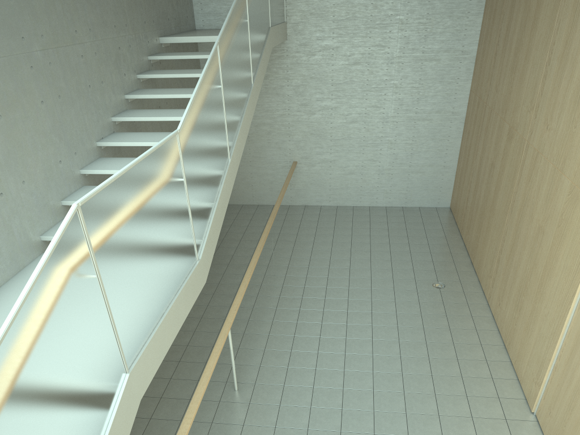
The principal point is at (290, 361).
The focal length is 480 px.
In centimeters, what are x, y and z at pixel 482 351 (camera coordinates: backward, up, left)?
(-567, 12, -227)

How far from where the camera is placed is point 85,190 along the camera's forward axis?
4922mm

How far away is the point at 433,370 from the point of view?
17.8 feet

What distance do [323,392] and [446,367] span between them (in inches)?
57.4

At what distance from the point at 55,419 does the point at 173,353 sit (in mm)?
3680

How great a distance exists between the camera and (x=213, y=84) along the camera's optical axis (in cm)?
424

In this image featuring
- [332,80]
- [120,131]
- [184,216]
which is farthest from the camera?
[332,80]

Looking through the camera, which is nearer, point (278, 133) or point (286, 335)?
point (286, 335)

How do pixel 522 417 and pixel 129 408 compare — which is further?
pixel 522 417

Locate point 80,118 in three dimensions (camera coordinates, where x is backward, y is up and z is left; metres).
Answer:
(-4.94, 2.50, 2.15)

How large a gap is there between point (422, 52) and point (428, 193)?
237cm

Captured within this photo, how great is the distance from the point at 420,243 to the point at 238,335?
392 cm

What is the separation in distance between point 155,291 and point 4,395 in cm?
151

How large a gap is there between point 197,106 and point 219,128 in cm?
67

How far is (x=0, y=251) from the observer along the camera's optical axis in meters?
3.91

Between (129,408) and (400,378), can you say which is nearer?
(129,408)

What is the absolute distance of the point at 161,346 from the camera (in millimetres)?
3321

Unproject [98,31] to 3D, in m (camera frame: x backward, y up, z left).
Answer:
(-5.19, 3.56, 2.06)

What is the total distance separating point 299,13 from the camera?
7.88 meters

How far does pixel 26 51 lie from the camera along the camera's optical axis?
409cm

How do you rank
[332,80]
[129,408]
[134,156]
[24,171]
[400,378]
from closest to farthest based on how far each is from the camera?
1. [129,408]
2. [24,171]
3. [400,378]
4. [134,156]
5. [332,80]

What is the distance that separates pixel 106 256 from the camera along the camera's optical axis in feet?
8.37

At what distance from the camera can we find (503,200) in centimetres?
609
